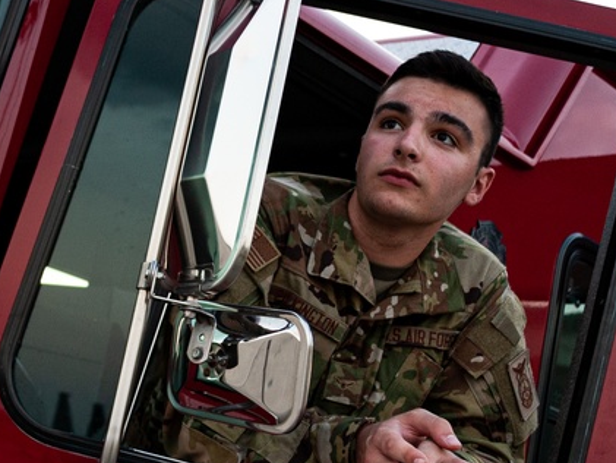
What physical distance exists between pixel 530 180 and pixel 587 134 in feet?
0.74

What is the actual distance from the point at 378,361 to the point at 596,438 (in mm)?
414

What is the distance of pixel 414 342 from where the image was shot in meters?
2.04

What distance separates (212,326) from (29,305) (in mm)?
419

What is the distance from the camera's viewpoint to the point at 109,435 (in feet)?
4.71

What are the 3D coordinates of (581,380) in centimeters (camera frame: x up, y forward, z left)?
(-27, 194, -49)

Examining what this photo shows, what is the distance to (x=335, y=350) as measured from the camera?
201 centimetres

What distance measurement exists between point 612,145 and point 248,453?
5.79ft

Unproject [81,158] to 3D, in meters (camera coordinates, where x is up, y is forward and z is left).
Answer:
(0.12, 1.76, 0.39)

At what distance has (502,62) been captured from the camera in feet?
10.2

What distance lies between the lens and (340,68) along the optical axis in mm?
2528

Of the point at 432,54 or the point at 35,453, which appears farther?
the point at 432,54

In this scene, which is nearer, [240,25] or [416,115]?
[240,25]

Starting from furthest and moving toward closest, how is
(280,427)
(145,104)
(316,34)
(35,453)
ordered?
1. (316,34)
2. (145,104)
3. (35,453)
4. (280,427)

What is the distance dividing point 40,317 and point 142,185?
0.33m

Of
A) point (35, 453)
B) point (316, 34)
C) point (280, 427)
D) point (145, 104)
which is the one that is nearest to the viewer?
point (280, 427)

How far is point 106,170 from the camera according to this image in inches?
73.7

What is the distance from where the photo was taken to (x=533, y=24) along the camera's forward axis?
1962 millimetres

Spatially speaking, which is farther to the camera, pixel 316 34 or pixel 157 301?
pixel 316 34

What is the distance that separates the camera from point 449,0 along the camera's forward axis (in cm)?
194

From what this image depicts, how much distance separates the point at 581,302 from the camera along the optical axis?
295 cm

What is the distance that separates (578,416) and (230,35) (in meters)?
0.89

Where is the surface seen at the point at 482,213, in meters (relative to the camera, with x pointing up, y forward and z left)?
(0.05, 3.01, -0.48)
